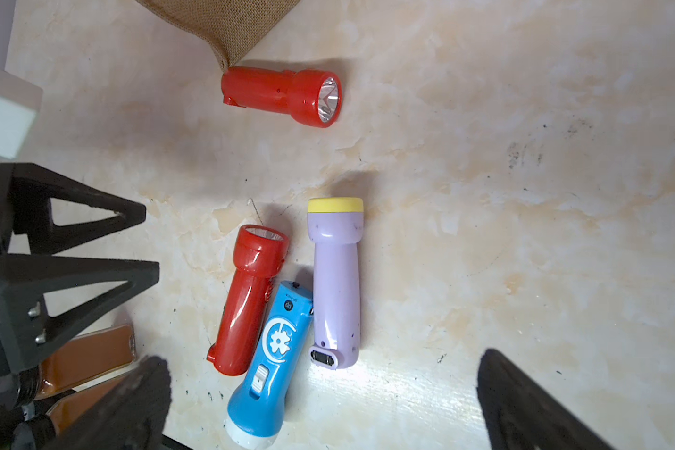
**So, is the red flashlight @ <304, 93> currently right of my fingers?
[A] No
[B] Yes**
A

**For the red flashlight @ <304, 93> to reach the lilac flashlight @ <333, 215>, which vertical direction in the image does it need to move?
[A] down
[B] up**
A

